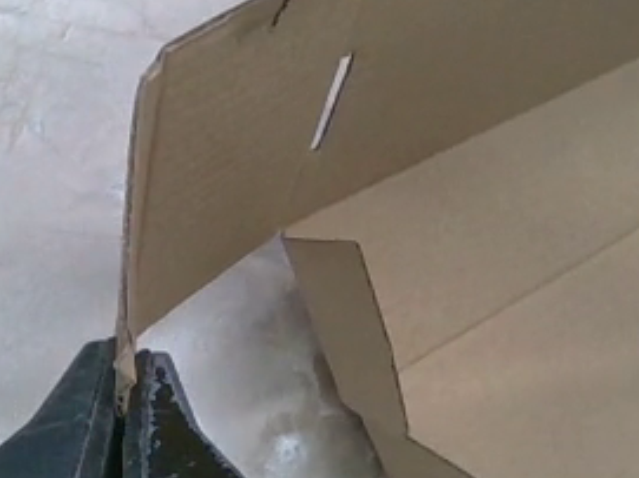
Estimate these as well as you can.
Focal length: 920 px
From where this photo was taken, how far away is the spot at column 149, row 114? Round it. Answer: ~13 cm
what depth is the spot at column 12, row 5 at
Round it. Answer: ~27 cm
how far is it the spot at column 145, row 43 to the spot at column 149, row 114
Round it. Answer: ~16 cm
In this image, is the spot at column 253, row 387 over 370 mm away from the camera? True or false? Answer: False
